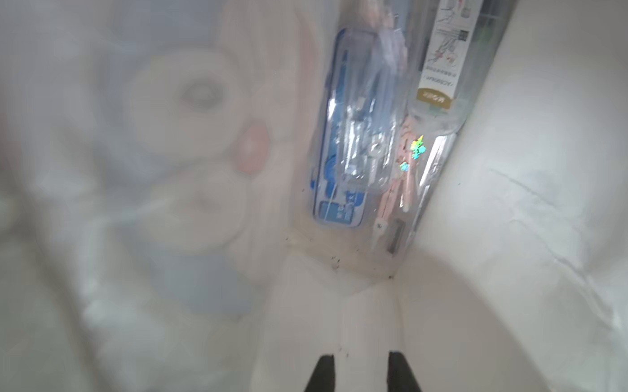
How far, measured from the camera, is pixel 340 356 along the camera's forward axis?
160 millimetres

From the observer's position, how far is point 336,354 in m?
0.16

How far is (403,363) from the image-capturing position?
0.284 feet

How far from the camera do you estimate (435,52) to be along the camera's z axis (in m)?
0.20

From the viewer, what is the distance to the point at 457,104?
197 mm
